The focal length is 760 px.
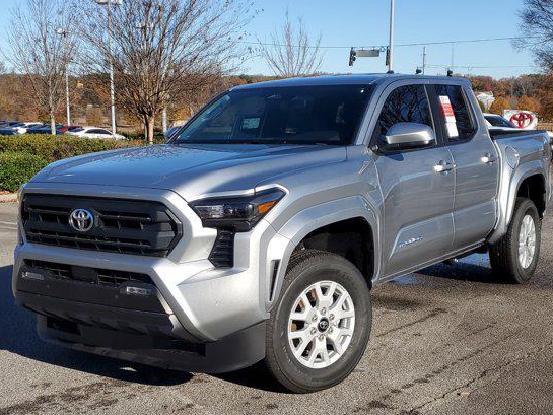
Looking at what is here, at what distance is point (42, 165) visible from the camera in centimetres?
1739

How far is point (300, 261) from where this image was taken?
169 inches

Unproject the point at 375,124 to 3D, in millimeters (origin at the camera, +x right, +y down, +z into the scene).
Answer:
(684, -572, 5220)

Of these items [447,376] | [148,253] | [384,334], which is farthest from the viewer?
[384,334]

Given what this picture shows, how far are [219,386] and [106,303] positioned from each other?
983mm

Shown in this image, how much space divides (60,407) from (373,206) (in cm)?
223

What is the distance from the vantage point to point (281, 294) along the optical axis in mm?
4148

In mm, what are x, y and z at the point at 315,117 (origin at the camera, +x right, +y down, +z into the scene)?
(273, -640, 5378)

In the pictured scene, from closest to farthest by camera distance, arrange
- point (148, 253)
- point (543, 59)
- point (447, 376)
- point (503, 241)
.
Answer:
point (148, 253), point (447, 376), point (503, 241), point (543, 59)

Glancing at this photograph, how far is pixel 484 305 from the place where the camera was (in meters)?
6.52

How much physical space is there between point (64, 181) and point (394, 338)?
2.66m

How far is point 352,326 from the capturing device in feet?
15.1

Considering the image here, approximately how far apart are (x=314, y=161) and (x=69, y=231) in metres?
1.48

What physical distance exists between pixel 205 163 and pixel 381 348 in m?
1.96

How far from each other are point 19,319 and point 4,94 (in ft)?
250

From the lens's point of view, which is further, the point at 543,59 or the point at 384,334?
the point at 543,59

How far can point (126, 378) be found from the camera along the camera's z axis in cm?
475

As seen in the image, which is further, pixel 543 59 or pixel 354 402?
pixel 543 59

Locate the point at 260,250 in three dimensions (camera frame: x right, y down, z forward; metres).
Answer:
(-0.08, 0.22, 3.96)

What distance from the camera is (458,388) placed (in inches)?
179

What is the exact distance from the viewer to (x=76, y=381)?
4.71 meters

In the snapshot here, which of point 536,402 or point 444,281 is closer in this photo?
point 536,402

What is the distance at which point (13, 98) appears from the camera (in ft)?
235
